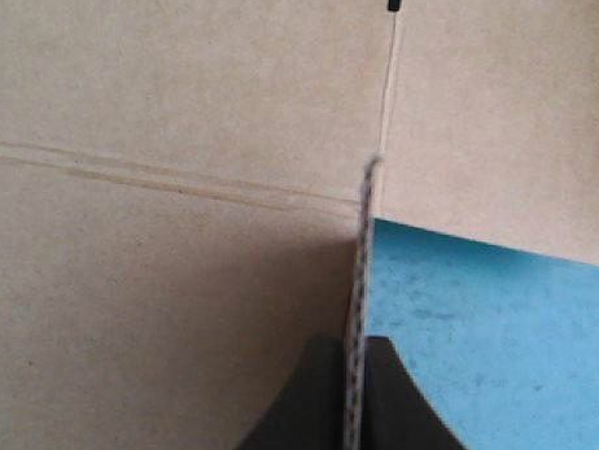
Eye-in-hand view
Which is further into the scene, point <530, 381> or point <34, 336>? Point <530, 381>.
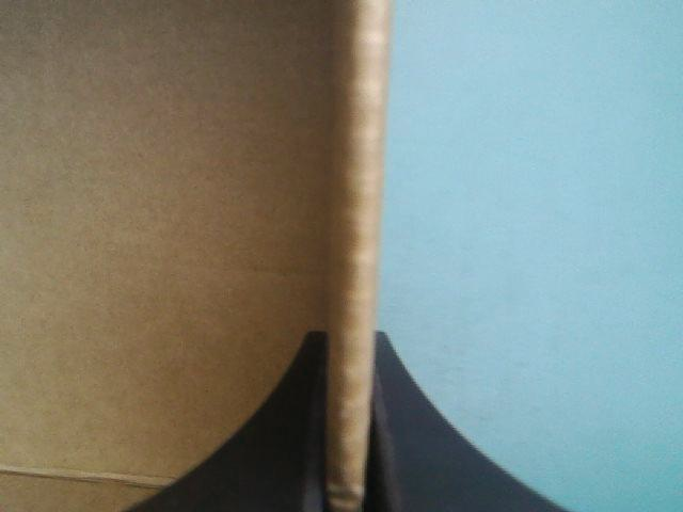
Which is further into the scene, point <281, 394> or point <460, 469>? Point <281, 394>.
